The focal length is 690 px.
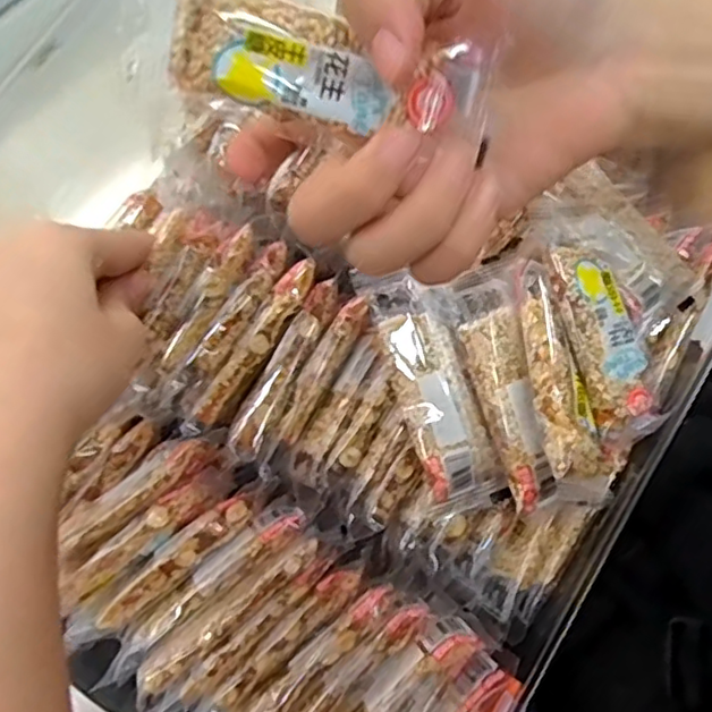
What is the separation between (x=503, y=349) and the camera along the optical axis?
284 mm

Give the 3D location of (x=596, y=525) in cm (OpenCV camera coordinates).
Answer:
(10.3, 7.3, 29.5)

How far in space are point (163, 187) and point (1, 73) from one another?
68.7 cm

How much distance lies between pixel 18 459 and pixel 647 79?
0.704 ft

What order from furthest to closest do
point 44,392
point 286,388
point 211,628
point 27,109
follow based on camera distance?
point 27,109, point 286,388, point 211,628, point 44,392

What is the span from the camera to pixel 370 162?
0.638 feet

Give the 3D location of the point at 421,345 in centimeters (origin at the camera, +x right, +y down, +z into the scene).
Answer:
(2.7, -0.4, 28.7)

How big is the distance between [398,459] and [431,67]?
0.526ft

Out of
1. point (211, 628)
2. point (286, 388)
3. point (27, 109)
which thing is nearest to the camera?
point (211, 628)

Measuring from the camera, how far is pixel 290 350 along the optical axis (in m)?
0.305

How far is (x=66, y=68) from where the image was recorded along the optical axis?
0.884 metres

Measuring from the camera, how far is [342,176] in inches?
7.63

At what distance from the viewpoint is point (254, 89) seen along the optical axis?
201 mm

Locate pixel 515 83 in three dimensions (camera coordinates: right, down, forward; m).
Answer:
(0.048, -0.082, 0.207)

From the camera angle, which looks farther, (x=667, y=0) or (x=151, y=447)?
(x=151, y=447)

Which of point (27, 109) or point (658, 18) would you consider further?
point (27, 109)

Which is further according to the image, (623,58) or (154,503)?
(154,503)

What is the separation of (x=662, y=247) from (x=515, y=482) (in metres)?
0.125

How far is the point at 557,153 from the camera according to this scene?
220 millimetres

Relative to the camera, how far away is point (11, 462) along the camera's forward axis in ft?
0.594

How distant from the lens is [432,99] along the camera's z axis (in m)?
0.199

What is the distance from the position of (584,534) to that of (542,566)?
0.075 ft

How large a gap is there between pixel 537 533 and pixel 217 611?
0.457ft
